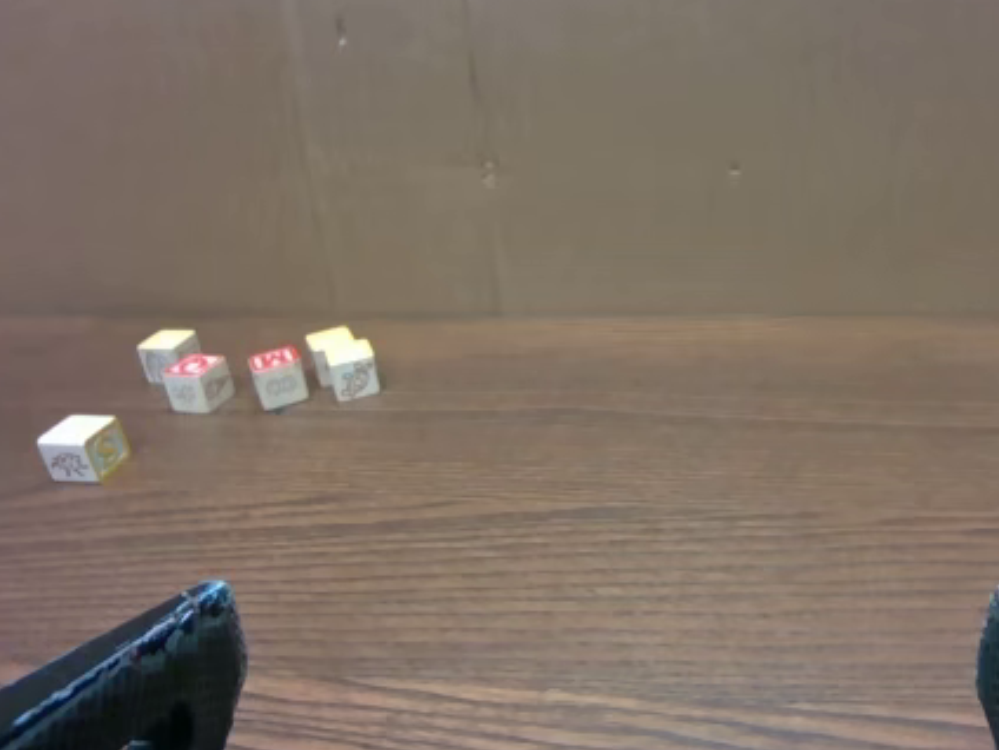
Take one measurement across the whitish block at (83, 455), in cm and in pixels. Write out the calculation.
Actual span ≈ 3.8 cm
Opposite edges: (83, 416), (83, 479)
Span in pixels = 479 - 416 = 63 px
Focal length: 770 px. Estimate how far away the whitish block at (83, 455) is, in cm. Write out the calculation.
Distance = focal length × actual span / span in pixels = 770 × 3.8 / 63 = 46.4 cm
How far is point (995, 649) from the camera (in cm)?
9.1
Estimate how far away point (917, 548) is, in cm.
36.6
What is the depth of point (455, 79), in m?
0.574
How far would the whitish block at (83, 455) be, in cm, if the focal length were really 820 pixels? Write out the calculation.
Distance = focal length × actual span / span in pixels = 820 × 3.8 / 63 = 49.5 cm
